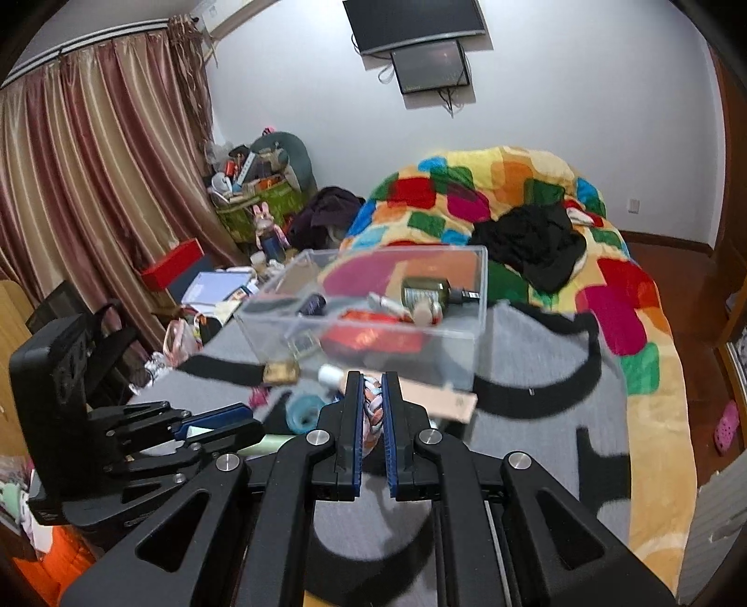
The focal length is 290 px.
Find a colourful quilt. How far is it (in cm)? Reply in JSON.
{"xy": [429, 203], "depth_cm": 80.5}
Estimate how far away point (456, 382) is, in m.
0.24
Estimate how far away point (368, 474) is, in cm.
19.6
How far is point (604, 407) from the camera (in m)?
0.18
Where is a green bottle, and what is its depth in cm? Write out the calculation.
Location: (416, 287)
Endpoints: (401, 292), (479, 297)
Size in the image = √((479 − 401)² + (297 − 292)²) = 78 px
Real size ≈ 9.3 cm
Depth = focal length × real size ÷ size in the image = 290 × 9.3 ÷ 78 = 34.6 cm
